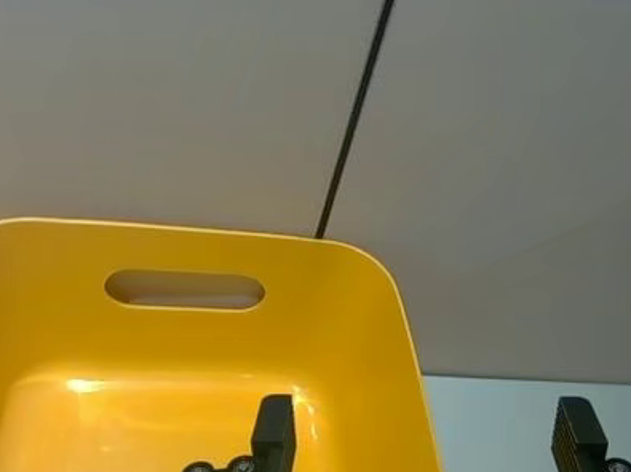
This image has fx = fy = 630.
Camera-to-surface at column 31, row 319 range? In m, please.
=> 0.341
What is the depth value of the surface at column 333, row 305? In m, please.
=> 0.354
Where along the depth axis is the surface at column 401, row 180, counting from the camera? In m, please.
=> 0.299
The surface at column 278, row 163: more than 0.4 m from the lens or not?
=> No
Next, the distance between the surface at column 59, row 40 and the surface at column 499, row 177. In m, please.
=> 0.193
